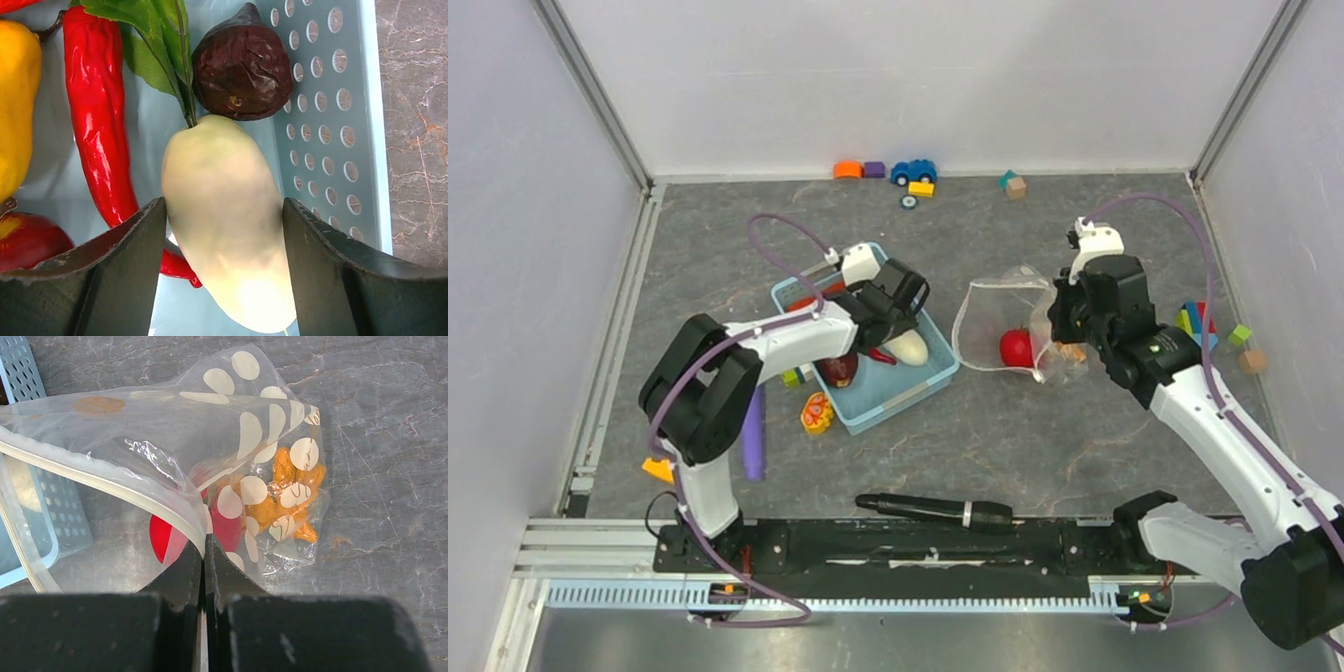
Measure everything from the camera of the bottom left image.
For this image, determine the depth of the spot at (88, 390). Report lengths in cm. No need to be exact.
34 centimeters
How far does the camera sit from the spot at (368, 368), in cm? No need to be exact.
33 centimeters
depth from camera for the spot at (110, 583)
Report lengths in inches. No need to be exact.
13 inches
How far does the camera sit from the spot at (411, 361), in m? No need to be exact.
0.32 meters
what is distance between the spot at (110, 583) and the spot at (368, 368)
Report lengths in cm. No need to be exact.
36 centimeters
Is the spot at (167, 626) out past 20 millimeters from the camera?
yes
